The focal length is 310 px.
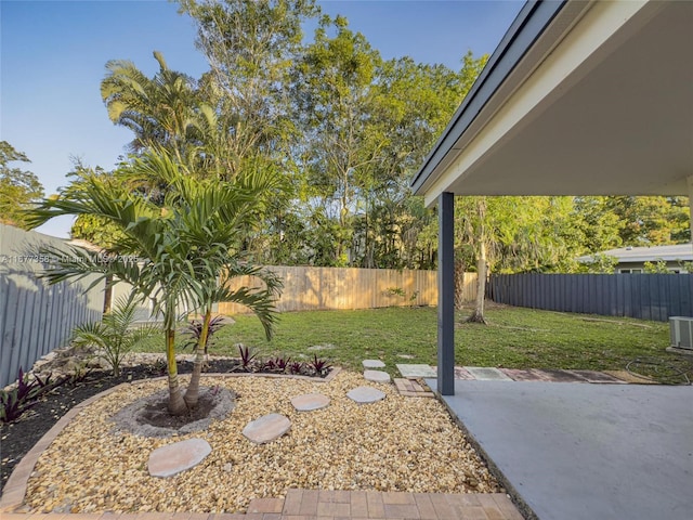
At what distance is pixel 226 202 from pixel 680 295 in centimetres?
1081

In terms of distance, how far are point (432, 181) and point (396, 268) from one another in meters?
9.67

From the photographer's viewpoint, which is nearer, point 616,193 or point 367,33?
point 616,193

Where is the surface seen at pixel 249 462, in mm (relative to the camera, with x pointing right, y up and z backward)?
(-625, -1303, -1968)

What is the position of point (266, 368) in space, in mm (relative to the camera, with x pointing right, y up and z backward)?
(-962, -1315, -3686)

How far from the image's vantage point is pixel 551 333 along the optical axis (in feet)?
21.7

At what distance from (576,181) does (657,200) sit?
1824 centimetres

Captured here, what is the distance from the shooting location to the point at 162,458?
195cm

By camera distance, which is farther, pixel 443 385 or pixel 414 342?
pixel 414 342

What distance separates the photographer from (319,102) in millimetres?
11555

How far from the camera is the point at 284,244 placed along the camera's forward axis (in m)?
11.3

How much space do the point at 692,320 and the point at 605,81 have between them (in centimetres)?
593

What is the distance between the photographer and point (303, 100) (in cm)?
1164

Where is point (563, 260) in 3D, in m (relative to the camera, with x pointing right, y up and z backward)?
(8.34, -0.02, -11.72)

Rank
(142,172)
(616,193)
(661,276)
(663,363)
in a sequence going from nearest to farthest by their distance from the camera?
(142,172) < (616,193) < (663,363) < (661,276)

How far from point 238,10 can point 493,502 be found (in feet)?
44.0

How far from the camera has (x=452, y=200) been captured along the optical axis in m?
3.18

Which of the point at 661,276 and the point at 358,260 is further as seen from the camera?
the point at 358,260

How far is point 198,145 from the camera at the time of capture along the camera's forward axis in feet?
34.7

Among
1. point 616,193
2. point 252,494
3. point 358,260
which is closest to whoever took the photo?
point 252,494

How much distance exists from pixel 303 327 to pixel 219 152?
20.9 ft

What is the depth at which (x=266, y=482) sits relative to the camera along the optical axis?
1.79m

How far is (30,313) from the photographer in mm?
3521
